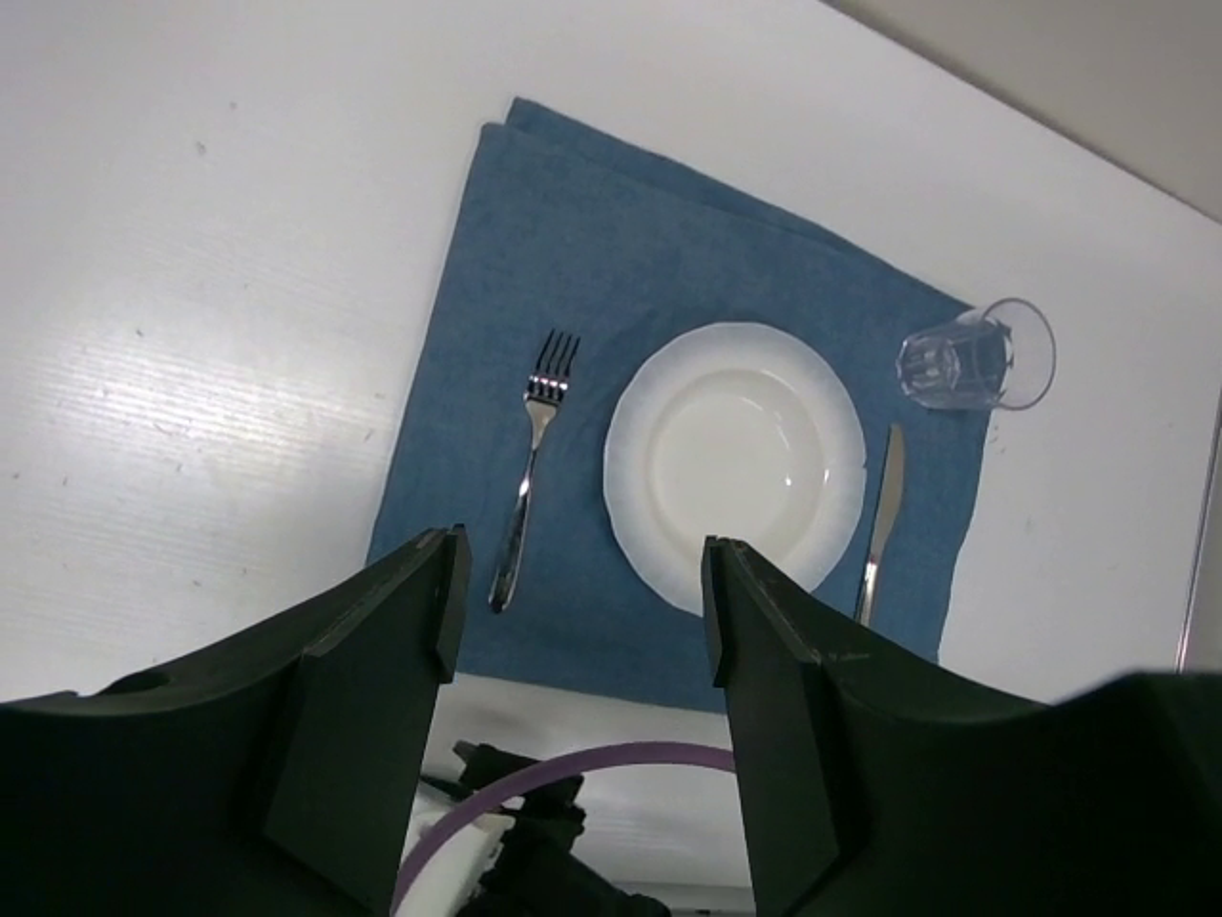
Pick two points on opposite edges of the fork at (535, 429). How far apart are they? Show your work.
Actual size ≈ 18.7 cm
Opposite edges: (489, 602), (561, 332)
Apparent size = √((561 − 489)² + (602 − 332)²) = 279 px
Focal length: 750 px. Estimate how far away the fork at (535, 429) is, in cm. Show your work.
Depth = focal length × actual size / apparent size = 750 × 18.7 / 279 = 50.3 cm
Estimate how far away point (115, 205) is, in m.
0.425
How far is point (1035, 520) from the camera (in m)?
0.677
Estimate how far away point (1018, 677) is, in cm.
67.3
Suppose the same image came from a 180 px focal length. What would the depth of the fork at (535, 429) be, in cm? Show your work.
Depth = focal length × actual size / apparent size = 180 × 18.7 / 279 = 12.1 cm
